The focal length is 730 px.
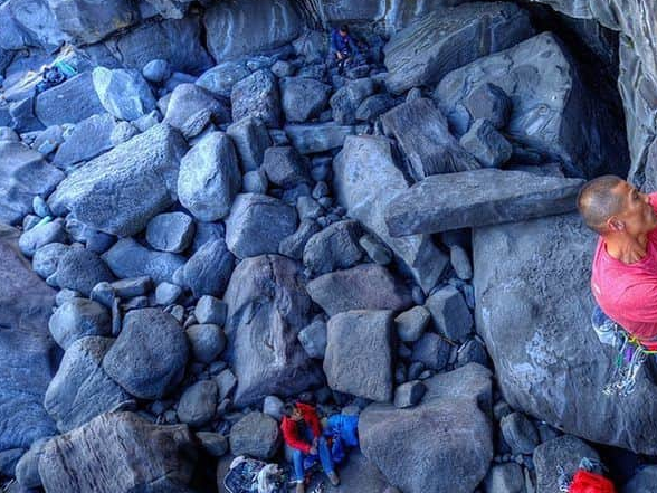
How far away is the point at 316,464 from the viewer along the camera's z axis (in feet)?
21.7

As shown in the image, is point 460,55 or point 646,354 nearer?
point 646,354

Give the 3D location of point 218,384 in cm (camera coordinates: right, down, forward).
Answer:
(-107, 135, 748)

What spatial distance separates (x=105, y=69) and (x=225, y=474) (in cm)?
696

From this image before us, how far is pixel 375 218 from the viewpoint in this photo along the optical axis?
25.5 feet

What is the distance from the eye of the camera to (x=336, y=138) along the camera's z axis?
8.99 meters

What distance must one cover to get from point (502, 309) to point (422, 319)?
90 centimetres

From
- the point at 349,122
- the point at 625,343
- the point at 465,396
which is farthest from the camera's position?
the point at 349,122

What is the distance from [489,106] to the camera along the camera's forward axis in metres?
7.93

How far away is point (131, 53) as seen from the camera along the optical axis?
37.5 ft

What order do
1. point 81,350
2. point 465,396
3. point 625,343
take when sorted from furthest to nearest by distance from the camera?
point 81,350 → point 465,396 → point 625,343

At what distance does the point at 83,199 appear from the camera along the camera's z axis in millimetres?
8978

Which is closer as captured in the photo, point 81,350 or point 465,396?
point 465,396

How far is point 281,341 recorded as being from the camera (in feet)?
24.0

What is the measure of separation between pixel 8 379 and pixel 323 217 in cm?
369

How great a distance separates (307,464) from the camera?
658 centimetres

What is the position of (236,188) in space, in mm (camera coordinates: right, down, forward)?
(-1078, -699, 8776)

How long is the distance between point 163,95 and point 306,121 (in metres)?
2.70

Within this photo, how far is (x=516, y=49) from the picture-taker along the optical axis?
331 inches

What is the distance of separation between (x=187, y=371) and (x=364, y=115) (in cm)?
370

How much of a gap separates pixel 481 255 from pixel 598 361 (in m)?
1.55

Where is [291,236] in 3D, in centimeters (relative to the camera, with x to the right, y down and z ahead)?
(-40, -12, 816)
